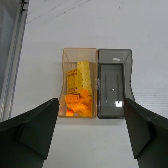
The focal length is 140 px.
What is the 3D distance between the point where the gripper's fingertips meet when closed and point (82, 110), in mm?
175

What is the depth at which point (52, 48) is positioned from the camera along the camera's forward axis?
1.322ft

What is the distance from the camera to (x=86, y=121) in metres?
0.34

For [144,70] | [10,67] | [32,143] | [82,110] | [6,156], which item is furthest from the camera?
[10,67]

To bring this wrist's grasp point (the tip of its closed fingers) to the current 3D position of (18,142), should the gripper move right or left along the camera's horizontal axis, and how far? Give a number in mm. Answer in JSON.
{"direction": "left", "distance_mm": 43}

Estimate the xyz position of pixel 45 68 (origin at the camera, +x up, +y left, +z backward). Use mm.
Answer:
(43, 106, -385)

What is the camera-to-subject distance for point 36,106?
354 millimetres

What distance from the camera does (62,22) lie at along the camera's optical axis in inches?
16.87

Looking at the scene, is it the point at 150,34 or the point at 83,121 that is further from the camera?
the point at 150,34

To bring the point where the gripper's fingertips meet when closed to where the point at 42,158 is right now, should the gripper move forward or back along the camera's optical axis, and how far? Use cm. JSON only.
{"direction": "back", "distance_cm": 4.0}

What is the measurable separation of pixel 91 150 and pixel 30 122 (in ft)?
0.86

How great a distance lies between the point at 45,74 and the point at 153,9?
0.40m

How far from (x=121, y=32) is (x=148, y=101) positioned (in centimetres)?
21.9

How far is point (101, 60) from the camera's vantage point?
1.208 feet

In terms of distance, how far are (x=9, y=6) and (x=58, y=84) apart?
0.38m

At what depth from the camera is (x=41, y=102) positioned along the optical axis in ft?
1.17

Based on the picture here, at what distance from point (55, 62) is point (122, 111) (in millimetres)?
223

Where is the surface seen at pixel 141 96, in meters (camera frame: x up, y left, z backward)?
(-0.031, -0.149, -0.344)

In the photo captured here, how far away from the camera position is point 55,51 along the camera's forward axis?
0.40 meters

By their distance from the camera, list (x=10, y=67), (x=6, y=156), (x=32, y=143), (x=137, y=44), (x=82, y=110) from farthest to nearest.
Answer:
(x=10, y=67) > (x=137, y=44) > (x=82, y=110) > (x=32, y=143) > (x=6, y=156)

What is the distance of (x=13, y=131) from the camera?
0.238ft

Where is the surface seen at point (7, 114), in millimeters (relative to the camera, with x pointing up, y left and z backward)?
(-79, 195, -363)

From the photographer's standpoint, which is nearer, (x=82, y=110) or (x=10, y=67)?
(x=82, y=110)

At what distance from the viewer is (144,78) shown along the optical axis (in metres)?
0.36

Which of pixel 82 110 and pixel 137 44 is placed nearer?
pixel 82 110

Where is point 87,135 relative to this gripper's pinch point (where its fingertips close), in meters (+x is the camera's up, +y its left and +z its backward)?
(-0.104, -0.002, -0.175)

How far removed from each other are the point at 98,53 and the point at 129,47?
0.13 meters
